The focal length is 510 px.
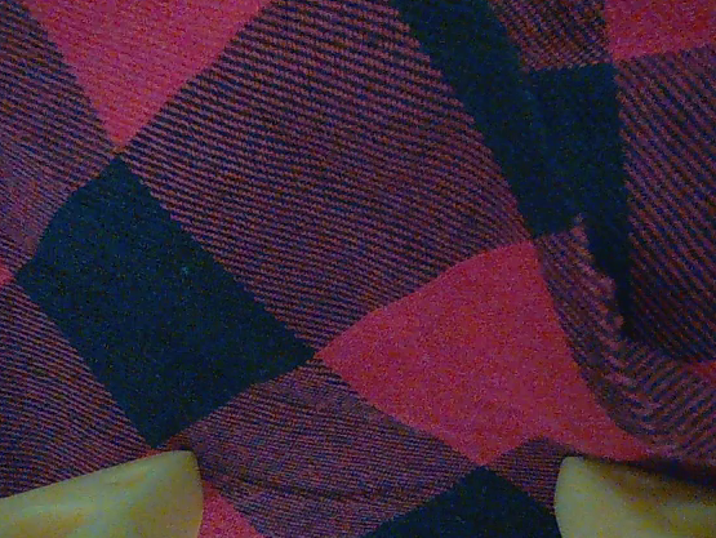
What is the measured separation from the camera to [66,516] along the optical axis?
71mm

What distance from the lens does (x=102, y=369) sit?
3.71 inches

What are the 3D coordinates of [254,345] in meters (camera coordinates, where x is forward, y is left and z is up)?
(0.088, 0.018, -0.013)

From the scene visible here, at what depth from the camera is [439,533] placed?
0.302ft

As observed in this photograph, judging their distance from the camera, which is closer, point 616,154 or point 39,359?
point 616,154

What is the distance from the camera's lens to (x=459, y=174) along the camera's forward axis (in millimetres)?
74

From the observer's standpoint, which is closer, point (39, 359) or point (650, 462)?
point (650, 462)

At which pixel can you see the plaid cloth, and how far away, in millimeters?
(391, 293), 82 millimeters

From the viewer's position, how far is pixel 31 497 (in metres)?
0.07

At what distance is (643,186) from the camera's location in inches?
2.57

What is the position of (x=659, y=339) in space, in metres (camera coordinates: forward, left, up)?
(0.071, -0.043, -0.010)

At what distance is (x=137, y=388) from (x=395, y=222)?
0.06 meters

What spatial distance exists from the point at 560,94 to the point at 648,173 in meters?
0.02

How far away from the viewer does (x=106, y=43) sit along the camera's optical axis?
0.08m

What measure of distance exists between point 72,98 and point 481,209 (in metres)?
0.07

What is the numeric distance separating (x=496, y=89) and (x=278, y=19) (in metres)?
0.03

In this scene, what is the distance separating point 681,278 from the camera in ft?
0.22
